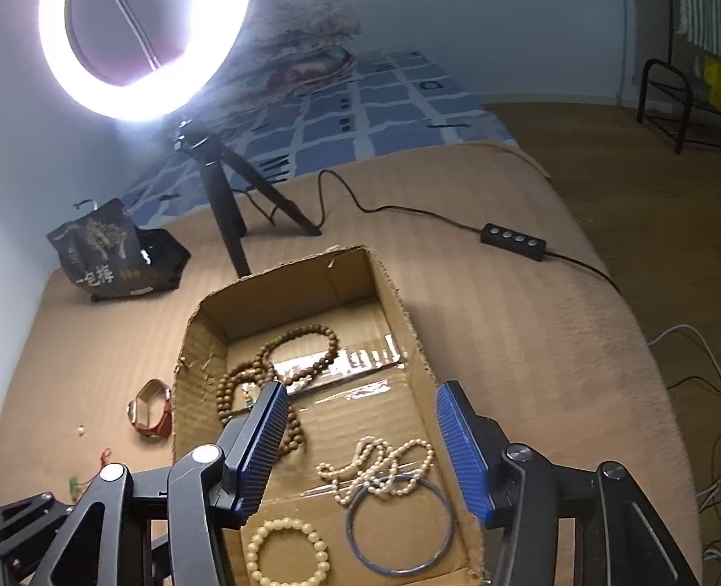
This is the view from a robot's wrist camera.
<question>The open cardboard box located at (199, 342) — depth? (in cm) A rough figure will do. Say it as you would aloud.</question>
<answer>twenty-seven centimetres</answer>
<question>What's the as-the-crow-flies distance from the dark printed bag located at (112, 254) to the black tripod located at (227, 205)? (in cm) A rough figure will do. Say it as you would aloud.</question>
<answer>twenty-two centimetres</answer>
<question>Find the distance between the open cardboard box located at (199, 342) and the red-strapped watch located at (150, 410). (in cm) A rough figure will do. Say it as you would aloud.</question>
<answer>eleven centimetres</answer>
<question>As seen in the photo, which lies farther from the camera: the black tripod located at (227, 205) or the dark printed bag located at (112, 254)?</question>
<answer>the dark printed bag</answer>
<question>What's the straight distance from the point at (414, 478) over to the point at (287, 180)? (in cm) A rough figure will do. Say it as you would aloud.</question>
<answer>forty-seven centimetres</answer>
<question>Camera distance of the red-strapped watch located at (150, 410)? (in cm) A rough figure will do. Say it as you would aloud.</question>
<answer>twenty-nine centimetres</answer>
